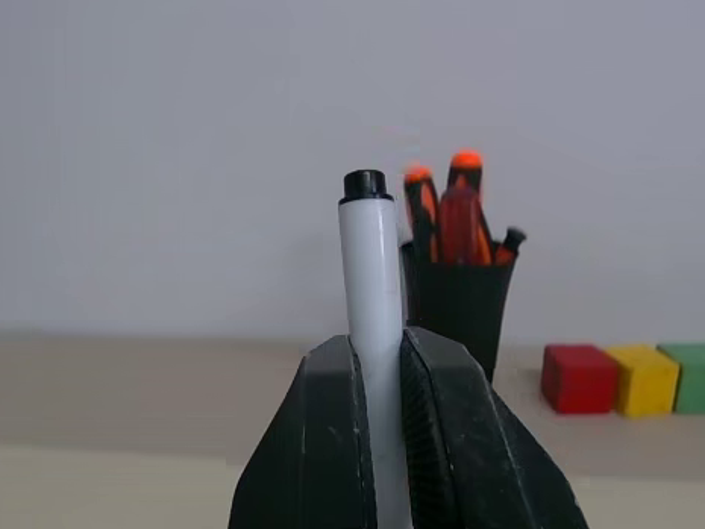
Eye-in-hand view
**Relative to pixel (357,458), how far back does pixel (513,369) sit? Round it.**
44 cm

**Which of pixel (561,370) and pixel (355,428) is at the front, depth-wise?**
Pixel (355,428)

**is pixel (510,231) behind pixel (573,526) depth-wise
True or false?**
True

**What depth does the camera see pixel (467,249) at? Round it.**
40 cm

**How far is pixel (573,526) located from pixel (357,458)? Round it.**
2 cm

